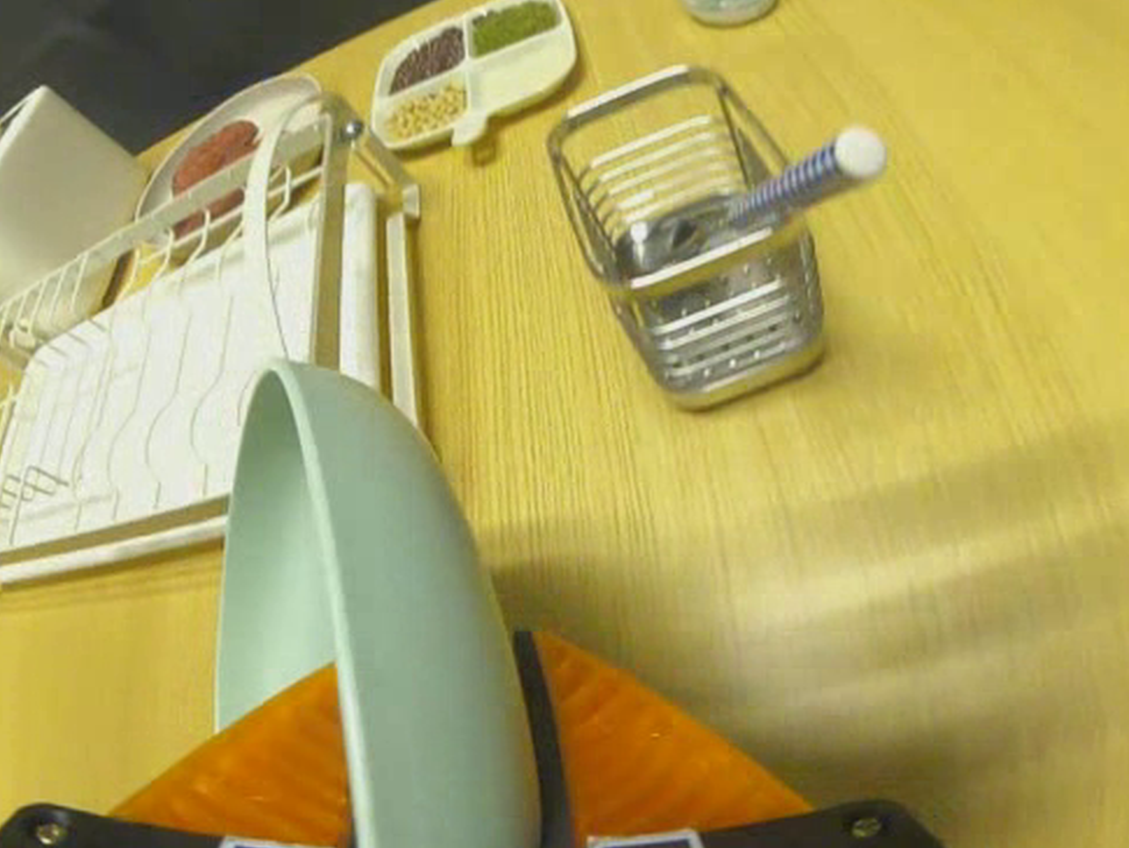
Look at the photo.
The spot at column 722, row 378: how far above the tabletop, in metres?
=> About 0.015m
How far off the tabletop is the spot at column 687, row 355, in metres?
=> About 0.024m
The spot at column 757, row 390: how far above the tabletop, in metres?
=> About 0.000m
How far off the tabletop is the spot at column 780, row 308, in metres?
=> About 0.032m
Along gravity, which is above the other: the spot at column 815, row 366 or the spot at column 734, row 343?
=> The spot at column 734, row 343
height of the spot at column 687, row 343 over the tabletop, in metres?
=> About 0.027m
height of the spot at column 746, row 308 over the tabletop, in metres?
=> About 0.034m
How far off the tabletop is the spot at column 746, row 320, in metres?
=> About 0.030m
